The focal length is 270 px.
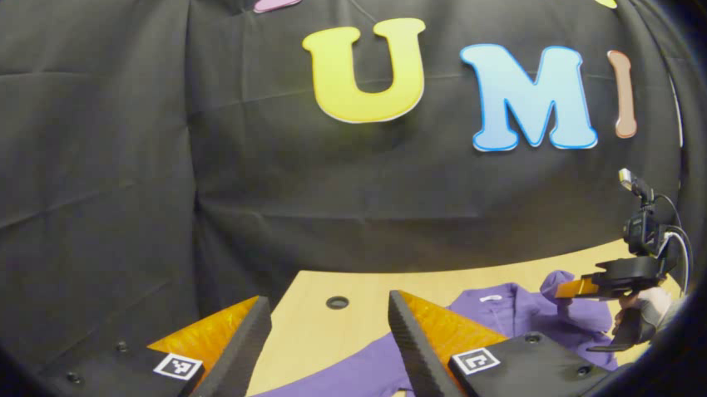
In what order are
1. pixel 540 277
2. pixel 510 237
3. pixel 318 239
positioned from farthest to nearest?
pixel 318 239 > pixel 510 237 > pixel 540 277

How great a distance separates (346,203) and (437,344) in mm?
710

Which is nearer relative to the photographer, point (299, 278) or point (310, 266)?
point (299, 278)

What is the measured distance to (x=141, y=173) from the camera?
683 millimetres

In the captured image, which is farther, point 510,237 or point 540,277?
point 510,237

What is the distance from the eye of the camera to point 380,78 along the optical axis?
71.0 cm

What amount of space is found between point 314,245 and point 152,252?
0.576m

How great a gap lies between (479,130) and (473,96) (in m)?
0.111

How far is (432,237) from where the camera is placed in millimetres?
747

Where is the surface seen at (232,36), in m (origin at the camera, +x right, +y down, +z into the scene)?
(-0.458, -0.716, 0.773)

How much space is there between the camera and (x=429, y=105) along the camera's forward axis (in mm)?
682

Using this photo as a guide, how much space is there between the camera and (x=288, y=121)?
797 millimetres

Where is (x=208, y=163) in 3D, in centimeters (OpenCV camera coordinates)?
(-55.6, -14.7, 90.6)

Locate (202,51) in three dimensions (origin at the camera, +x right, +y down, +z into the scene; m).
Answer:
(-0.606, -0.675, 0.799)

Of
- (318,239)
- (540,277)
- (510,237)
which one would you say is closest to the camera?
(540,277)

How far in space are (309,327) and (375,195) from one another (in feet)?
1.459

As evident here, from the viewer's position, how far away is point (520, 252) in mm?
701

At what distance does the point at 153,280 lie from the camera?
27.15 inches

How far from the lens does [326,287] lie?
70.6cm

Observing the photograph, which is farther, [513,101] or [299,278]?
[299,278]

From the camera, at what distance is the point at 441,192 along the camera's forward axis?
0.717 meters

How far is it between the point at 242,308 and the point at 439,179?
67.1 centimetres

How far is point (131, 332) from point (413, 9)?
149.2 centimetres
